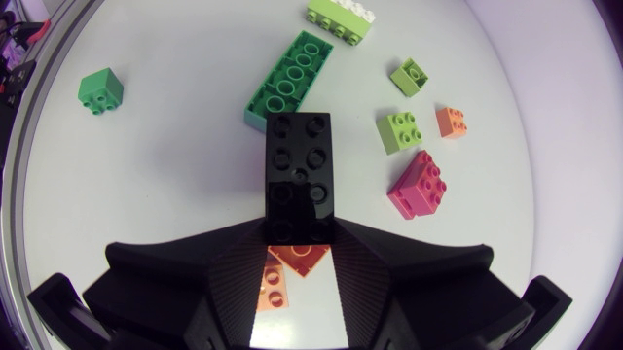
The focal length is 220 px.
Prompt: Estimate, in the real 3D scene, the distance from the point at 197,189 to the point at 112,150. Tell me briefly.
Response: Somewhere around 0.082 m.

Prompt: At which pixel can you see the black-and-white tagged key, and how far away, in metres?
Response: No black-and-white tagged key in view, so I can't say.

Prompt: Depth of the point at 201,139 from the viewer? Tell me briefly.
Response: Its depth is about 0.148 m.

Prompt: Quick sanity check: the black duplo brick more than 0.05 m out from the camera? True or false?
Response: True

